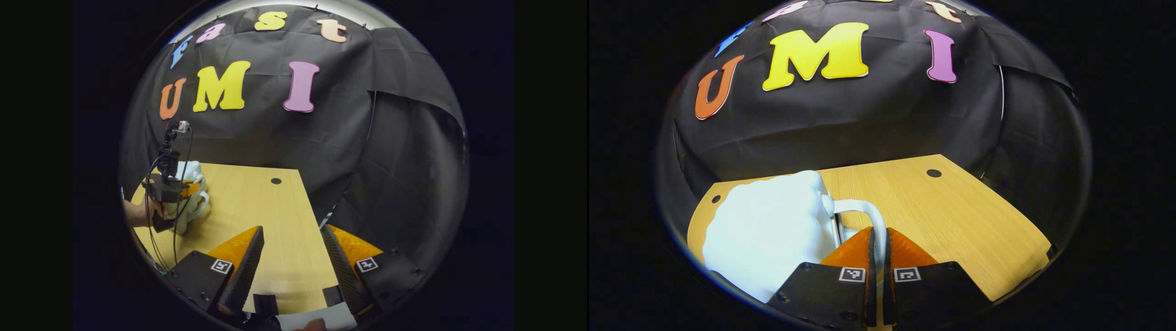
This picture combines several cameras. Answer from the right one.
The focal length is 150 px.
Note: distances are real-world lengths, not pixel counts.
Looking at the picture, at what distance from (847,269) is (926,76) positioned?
0.592 m

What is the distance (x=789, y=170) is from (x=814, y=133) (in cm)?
18.0

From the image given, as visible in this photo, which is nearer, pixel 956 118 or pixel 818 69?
pixel 818 69

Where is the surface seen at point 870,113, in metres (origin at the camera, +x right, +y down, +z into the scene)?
(-0.035, -0.191, 0.436)

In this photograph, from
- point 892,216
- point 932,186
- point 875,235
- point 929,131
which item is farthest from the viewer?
point 929,131

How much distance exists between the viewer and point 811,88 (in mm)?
338

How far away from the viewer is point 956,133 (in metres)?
0.569

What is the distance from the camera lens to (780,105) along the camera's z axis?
0.326 metres

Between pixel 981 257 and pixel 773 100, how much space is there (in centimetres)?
69.7

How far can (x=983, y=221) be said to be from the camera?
0.273 metres

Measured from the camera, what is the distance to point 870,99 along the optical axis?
0.412 metres

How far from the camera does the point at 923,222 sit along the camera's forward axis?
0.294 m

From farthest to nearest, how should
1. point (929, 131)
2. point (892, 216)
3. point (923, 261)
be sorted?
point (929, 131) → point (892, 216) → point (923, 261)

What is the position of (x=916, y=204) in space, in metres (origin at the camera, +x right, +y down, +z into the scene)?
(0.086, 0.107, 0.349)

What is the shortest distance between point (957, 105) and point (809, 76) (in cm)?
56.7

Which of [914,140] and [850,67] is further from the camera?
[914,140]

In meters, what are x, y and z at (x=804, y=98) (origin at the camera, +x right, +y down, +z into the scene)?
(-0.230, -0.232, 0.345)

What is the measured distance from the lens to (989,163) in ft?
2.259

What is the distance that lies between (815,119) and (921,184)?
15.27 inches

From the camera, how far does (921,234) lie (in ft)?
0.866

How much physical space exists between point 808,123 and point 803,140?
64 mm

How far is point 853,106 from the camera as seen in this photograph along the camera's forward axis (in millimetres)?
407

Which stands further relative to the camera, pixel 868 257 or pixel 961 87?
pixel 961 87
